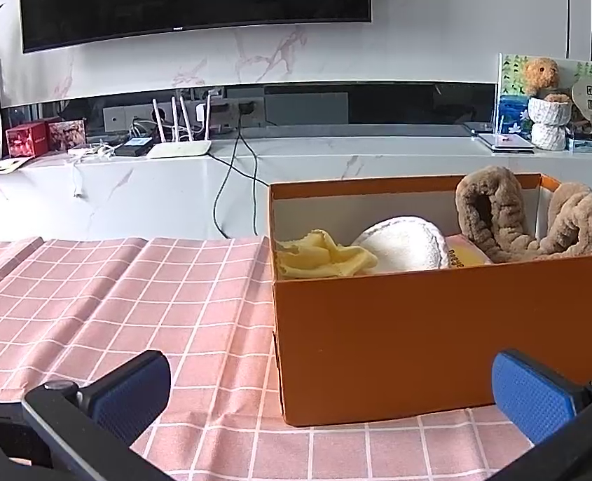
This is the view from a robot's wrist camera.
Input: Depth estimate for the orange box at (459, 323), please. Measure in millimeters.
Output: ~326 millimeters.
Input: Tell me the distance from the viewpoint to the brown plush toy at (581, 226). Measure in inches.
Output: ~14.5 inches.
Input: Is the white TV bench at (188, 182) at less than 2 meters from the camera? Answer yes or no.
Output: Yes.
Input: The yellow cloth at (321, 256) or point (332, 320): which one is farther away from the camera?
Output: The yellow cloth at (321, 256).
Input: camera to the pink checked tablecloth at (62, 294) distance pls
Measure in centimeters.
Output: ~55.2 centimeters.
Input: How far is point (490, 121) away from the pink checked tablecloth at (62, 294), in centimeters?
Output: ~152.5 centimeters.
